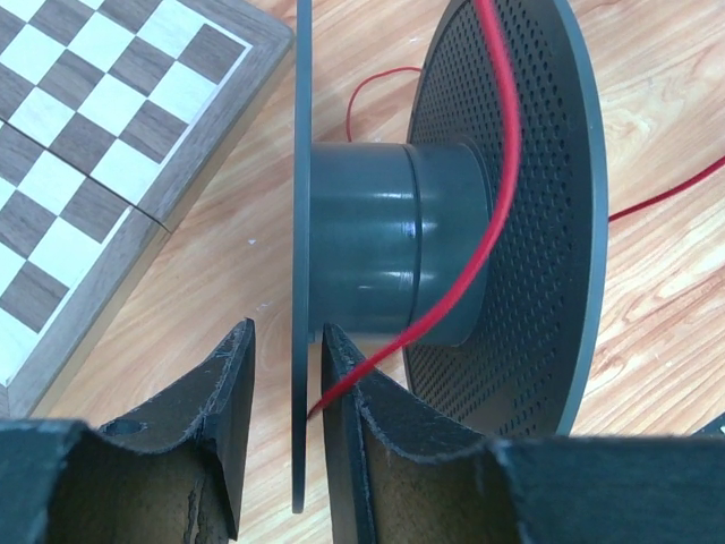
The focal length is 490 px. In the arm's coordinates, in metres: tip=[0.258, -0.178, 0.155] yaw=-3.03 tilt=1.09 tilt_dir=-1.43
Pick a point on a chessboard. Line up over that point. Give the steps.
Chessboard: at (24, 125)
Going straight down, the gripper lands at: (287, 333)
Error right in the picture ~ -0.162 m
Error up in the picture ~ 0.130 m
Picture right, in the arm's axes = (cos(yaw), sin(yaw)) = (cos(-3.03), sin(-3.03)) = (-0.994, -0.111)
Picture up, in the arm's axes = (-sin(yaw), cos(yaw)) = (0.111, -0.994)
Move = error right * picture right + error up * picture up = -0.162 * (-0.994, -0.111) + 0.130 * (0.111, -0.994) = (0.175, -0.111) m
New position = tip + move = (0.258, -0.178) + (0.175, -0.111) = (0.433, -0.289) m
Length of the move = sqrt(0.175**2 + (-0.111)**2) = 0.207 m
Lined up before the move (within 0.02 m)? 0.207 >= 0.02, so no
